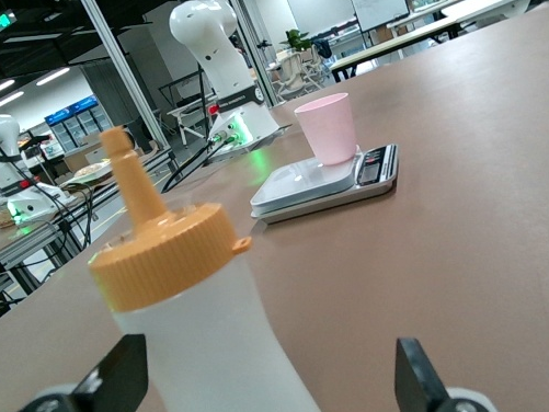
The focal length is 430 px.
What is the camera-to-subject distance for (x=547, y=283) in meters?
0.272

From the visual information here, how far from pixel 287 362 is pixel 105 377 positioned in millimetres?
62

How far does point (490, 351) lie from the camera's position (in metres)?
0.244

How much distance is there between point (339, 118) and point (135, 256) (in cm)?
46.0

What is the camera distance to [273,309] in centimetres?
38.7

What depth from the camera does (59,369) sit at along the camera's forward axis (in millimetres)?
453

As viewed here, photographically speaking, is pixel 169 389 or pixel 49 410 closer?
pixel 49 410

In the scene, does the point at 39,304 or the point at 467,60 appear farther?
the point at 467,60

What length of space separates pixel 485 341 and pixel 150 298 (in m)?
0.217

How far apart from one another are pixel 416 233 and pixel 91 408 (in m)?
0.337

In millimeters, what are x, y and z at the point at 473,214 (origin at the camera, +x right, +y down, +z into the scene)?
(188, 8, 388)

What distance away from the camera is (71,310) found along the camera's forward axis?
0.592 m

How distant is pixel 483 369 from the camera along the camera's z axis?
0.235m

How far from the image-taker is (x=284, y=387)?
14.8 centimetres

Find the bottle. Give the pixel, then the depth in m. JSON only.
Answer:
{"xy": [208, 350], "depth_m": 0.130}

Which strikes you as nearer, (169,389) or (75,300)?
(169,389)

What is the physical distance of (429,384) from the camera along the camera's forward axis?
0.380ft

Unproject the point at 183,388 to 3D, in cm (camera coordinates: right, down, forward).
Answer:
(-2.8, 5.6, 13.4)
